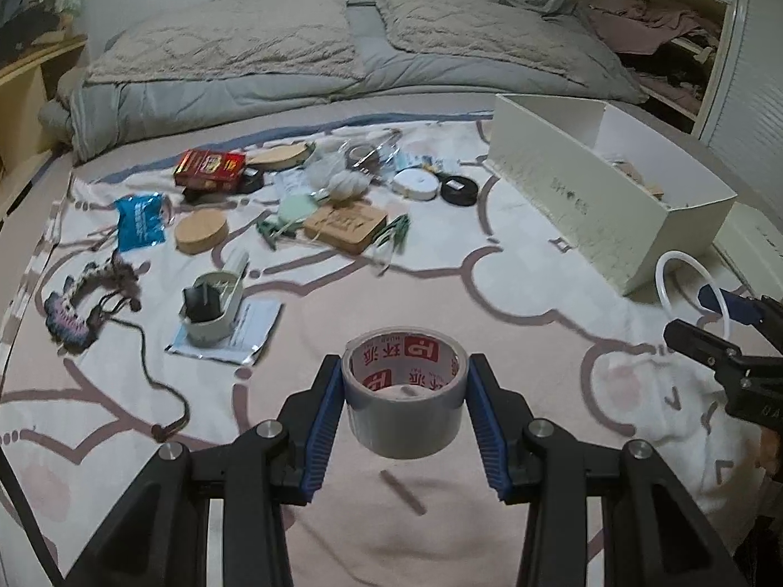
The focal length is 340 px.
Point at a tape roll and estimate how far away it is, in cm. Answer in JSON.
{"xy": [403, 377], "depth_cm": 13.2}
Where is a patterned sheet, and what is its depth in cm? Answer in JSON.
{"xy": [412, 540], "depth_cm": 15.5}
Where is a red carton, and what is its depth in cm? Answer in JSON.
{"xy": [199, 168], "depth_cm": 36.1}
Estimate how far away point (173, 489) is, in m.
0.048
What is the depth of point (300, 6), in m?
0.686
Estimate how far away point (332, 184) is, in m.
0.351
